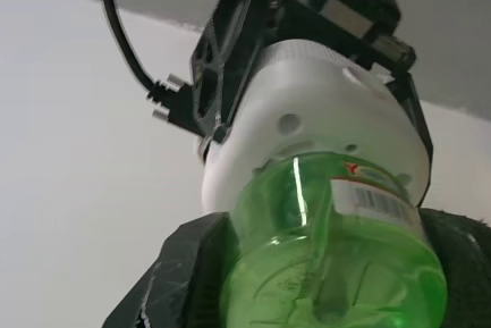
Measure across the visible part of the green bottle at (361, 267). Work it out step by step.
Real span ≈ 3.5 cm
Edges: (233, 267), (440, 267)
Apparent span = 440 − 233 = 207 px
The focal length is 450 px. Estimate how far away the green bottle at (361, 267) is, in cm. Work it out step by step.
Depth = focal length × real span / apparent span = 450 × 3.5 / 207 = 7.6 cm
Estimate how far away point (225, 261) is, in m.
0.082
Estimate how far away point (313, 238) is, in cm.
8.0
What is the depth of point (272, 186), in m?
0.092
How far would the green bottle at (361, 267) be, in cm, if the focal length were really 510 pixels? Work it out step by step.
Depth = focal length × real span / apparent span = 510 × 3.5 / 207 = 8.6 cm
